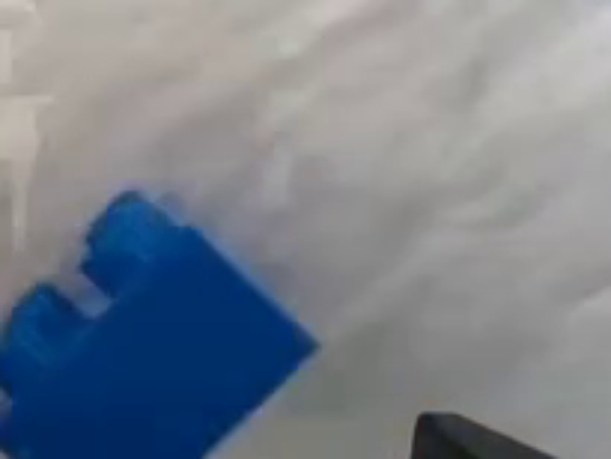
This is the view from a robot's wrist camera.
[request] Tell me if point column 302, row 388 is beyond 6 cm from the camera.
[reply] Yes.
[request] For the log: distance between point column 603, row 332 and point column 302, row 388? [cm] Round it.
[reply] That's roughly 4 cm.
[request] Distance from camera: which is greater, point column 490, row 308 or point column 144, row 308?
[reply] My answer is point column 490, row 308.
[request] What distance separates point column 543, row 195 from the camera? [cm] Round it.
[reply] It's about 14 cm away.
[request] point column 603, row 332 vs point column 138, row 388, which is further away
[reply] Point column 603, row 332 is further.
